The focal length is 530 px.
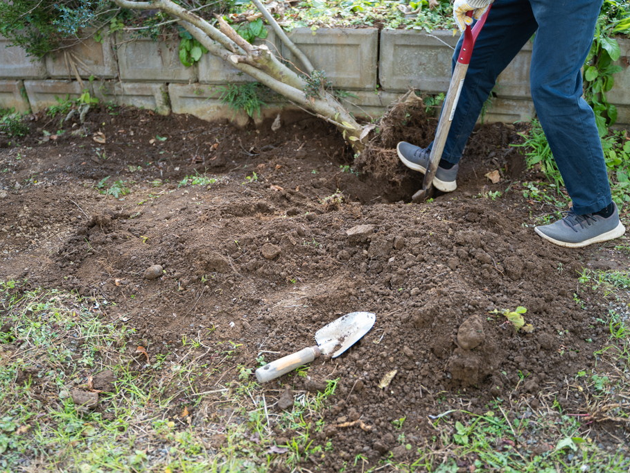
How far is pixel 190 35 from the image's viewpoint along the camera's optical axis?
4044 millimetres

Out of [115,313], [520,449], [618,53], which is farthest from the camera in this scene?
[618,53]

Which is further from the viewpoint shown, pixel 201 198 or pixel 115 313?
pixel 201 198

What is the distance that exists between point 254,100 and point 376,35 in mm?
1005

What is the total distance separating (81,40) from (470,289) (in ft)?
12.5

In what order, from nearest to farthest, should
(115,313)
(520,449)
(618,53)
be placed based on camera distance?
(520,449)
(115,313)
(618,53)

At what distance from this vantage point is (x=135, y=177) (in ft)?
12.6

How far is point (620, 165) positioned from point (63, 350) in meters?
3.35

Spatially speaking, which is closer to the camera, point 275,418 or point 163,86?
point 275,418

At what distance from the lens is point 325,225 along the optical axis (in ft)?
9.46

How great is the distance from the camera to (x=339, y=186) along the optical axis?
346 centimetres

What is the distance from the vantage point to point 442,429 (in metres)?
1.94

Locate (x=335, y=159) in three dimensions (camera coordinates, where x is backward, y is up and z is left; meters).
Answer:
(-3.79, 0.55, -0.15)

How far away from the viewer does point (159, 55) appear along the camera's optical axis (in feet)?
13.8

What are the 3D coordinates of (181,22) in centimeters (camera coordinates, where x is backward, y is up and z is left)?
(-396, 161, 100)

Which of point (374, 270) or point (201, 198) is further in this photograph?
point (201, 198)

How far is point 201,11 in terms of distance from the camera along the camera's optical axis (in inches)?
161

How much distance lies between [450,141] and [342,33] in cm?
121

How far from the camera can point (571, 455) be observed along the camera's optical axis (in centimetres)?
184

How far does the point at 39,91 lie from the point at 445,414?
14.7 ft

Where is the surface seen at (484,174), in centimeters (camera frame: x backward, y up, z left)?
(-340, 40, -109)

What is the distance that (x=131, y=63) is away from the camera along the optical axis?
432cm

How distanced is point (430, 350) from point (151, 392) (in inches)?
45.1
